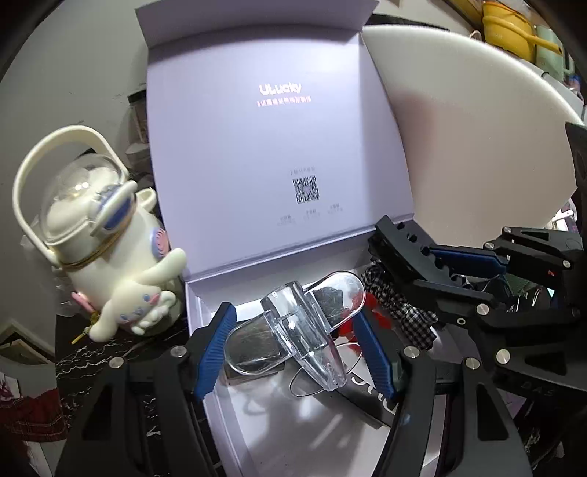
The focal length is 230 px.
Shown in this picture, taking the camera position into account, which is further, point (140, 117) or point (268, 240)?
point (140, 117)

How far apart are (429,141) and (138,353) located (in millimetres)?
349

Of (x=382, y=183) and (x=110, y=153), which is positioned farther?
(x=382, y=183)

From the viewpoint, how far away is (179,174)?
146mm

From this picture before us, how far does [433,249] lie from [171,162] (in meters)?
0.20

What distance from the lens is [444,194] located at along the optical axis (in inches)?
7.05

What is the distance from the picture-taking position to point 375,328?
0.304 ft

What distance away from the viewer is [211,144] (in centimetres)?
14.8

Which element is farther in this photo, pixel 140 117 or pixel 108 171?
pixel 140 117

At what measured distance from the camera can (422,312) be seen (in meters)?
0.17

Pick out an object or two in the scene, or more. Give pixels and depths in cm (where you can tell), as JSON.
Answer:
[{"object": "clear plastic hair clip", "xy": [293, 326]}, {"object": "dark marbled tabletop", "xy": [95, 359]}, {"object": "cream character water bottle", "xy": [102, 228]}, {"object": "open lavender gift box", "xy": [256, 146], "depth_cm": 15.6}]

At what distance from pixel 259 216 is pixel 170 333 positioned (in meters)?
0.15

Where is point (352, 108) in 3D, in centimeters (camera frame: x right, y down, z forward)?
(5.4, -12.5, 16.9)

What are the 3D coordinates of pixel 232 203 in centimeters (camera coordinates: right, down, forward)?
(-4.4, -3.3, 15.9)

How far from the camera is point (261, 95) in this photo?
149mm

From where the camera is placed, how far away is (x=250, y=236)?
167 mm

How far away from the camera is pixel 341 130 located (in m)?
0.17

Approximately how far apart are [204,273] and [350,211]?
0.420ft
